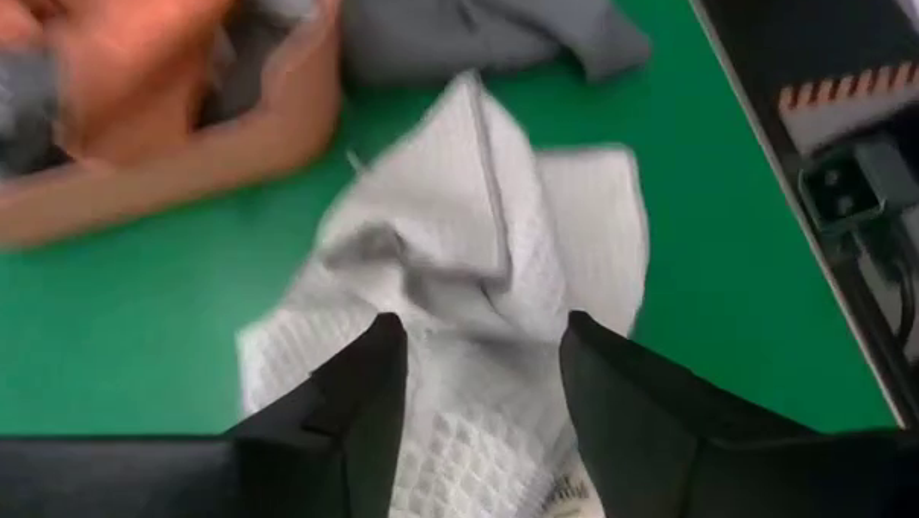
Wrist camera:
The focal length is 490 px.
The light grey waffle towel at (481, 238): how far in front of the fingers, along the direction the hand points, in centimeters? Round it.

15 centimeters

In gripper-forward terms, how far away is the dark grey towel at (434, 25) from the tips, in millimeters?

255 millimeters

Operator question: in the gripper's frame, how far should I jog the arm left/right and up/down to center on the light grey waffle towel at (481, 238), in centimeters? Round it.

1 centimeter right, then 3 centimeters down

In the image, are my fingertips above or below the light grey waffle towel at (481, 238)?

below

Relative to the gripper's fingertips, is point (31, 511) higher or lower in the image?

lower

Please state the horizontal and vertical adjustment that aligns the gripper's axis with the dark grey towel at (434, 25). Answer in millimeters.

13 millimeters left, 86 millimeters up

